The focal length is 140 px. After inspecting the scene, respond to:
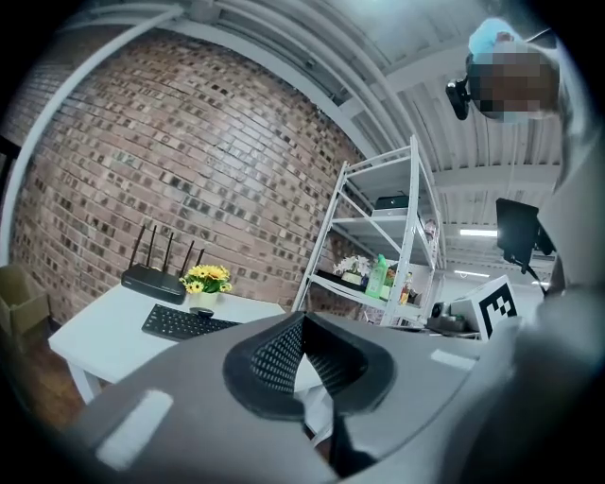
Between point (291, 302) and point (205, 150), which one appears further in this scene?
point (291, 302)

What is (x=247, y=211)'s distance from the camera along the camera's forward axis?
0.761 meters

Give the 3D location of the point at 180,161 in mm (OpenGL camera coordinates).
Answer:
(-621, 410, -538)

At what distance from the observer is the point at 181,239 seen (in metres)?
0.584

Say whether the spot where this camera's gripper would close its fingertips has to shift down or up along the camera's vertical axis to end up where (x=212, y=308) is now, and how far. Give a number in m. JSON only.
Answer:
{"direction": "down", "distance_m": 0.220}

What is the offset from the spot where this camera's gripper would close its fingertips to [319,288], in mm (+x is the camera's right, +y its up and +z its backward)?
(127, -322, -975)

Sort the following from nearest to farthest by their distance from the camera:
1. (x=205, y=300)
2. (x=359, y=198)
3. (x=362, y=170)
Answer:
(x=205, y=300) → (x=362, y=170) → (x=359, y=198)

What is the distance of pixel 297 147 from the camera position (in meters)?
0.904

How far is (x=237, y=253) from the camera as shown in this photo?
2.445ft

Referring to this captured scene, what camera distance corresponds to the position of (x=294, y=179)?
2.989 ft

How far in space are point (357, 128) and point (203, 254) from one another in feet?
5.994

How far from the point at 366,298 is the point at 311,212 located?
2.169ft

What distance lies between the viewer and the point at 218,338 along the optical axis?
0.057 m

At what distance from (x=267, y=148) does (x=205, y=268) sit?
77.0cm

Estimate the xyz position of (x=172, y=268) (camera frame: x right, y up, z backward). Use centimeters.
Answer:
(-64.4, -13.9, -56.0)

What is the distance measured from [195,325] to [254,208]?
0.635m

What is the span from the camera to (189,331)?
29.1cm

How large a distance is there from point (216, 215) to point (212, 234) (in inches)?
4.14

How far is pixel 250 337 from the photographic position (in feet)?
0.202

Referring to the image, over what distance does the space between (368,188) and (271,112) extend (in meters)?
0.957

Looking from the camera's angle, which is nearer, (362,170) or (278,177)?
(278,177)

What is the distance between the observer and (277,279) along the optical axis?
0.886 meters

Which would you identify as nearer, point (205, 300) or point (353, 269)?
point (205, 300)

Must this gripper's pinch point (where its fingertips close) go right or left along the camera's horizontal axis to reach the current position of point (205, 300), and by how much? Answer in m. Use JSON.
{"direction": "left", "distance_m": 0.373}

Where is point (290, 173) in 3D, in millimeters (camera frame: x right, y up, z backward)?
(-74, 451, -892)

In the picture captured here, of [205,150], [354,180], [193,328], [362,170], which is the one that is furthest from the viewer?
[354,180]

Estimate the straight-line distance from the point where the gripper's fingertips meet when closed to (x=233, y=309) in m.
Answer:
0.622
